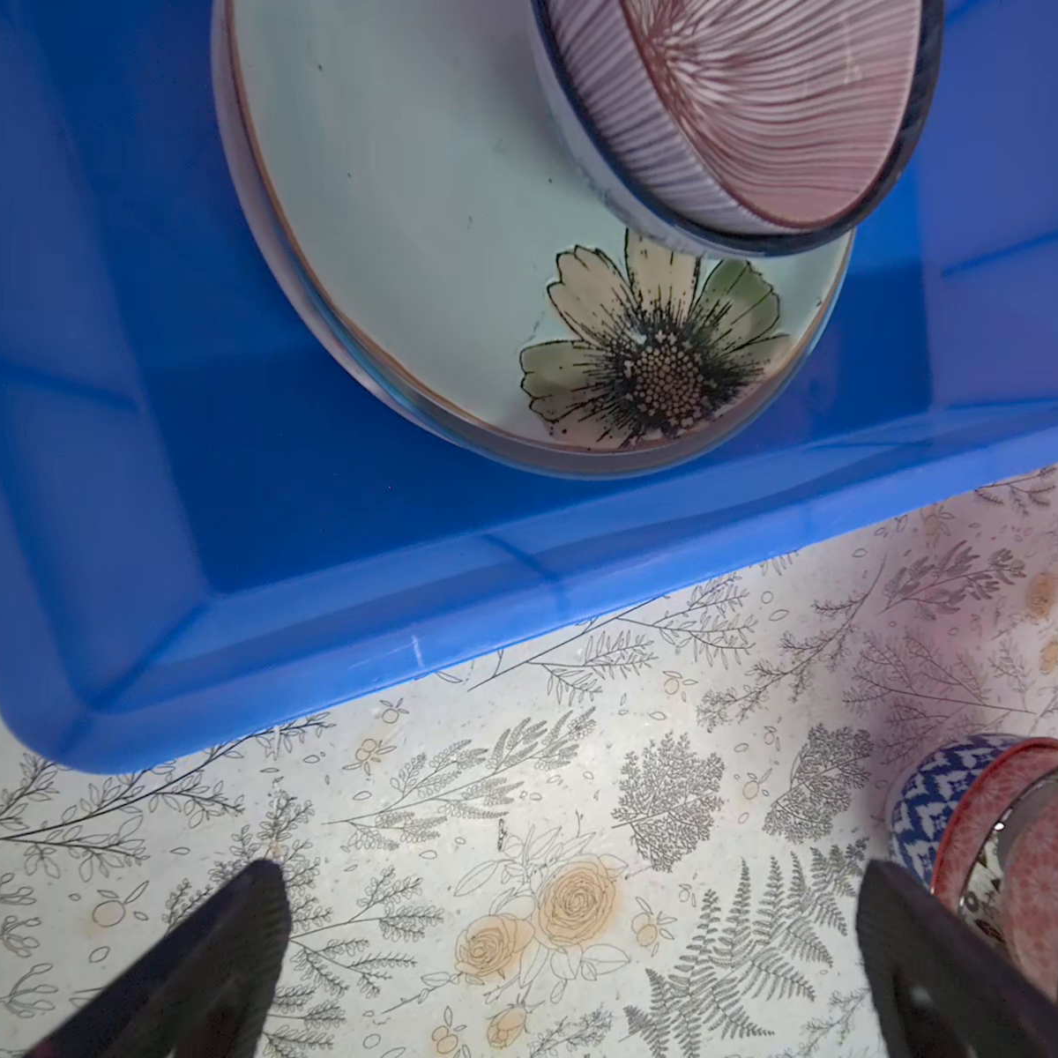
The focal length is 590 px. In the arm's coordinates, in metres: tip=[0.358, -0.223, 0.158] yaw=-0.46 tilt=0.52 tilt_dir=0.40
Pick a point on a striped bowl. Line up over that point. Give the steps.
Striped bowl: pixel (745, 111)
Where the gripper would land: (437, 662)
Offset right in the image ≈ 0.080 m
Offset up in the image ≈ 0.165 m
Image right, in the arm's axes = (cos(yaw), sin(yaw)) = (cos(-0.46), sin(-0.46)) = (0.896, -0.444)
Image up, in the arm's axes = (-sin(yaw), cos(yaw)) = (0.444, 0.896)
Move = offset right * image right + offset up * image up = 0.080 * (0.896, -0.444) + 0.165 * (0.444, 0.896) = (0.145, 0.112) m
New position = tip + move = (0.358, -0.223) + (0.145, 0.112) = (0.503, -0.111) m
Distance to move = sqrt(0.145^2 + 0.112^2) = 0.183 m
Lined up to begin with (within 0.02 m)? 0.183 >= 0.02, so no
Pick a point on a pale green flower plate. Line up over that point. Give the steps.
Pale green flower plate: pixel (452, 230)
Where the gripper would land: (437, 662)
Offset right in the image ≈ 0.001 m
Offset up in the image ≈ 0.137 m
Image right, in the arm's axes = (cos(yaw), sin(yaw)) = (cos(-0.46), sin(-0.46)) = (0.896, -0.444)
Image up, in the arm's axes = (-sin(yaw), cos(yaw)) = (0.444, 0.896)
Move = offset right * image right + offset up * image up = 0.001 * (0.896, -0.444) + 0.137 * (0.444, 0.896) = (0.062, 0.122) m
New position = tip + move = (0.358, -0.223) + (0.062, 0.122) = (0.420, -0.101) m
Distance to move = sqrt(0.062^2 + 0.122^2) = 0.137 m
Lined up to begin with (within 0.02 m)? 0.137 >= 0.02, so no
